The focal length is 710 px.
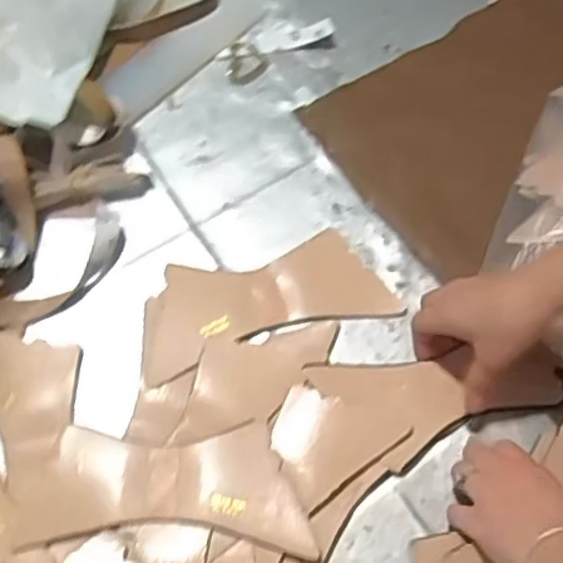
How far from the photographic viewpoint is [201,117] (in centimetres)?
71.1

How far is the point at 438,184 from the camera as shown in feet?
2.376

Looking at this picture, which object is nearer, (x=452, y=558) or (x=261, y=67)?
(x=452, y=558)

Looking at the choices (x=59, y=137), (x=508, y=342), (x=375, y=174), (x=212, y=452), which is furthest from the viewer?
(x=375, y=174)

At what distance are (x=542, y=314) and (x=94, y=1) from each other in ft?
1.611

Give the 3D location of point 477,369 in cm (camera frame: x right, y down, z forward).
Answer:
(14.7, 6.6, 53.6)

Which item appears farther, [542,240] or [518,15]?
[518,15]

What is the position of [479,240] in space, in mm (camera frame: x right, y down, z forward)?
(198, -41, 715)

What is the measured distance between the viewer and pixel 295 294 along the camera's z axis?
2.079 feet

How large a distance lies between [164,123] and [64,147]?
0.106 m

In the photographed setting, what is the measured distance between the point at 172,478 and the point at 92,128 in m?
0.322

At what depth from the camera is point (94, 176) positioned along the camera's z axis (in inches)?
25.46

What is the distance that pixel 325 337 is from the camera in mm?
618

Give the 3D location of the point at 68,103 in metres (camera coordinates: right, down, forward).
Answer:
(-0.185, -0.155, 0.619)

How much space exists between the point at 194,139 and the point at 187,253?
0.432ft

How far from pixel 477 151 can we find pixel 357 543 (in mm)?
411

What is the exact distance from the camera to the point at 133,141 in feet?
2.246

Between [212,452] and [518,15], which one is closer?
[212,452]

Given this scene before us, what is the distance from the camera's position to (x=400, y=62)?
74.0 centimetres

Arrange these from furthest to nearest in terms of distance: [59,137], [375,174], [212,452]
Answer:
[375,174]
[59,137]
[212,452]

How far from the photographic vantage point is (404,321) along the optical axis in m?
0.630

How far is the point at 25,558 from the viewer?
53.0 cm

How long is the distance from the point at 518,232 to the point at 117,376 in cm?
37.7
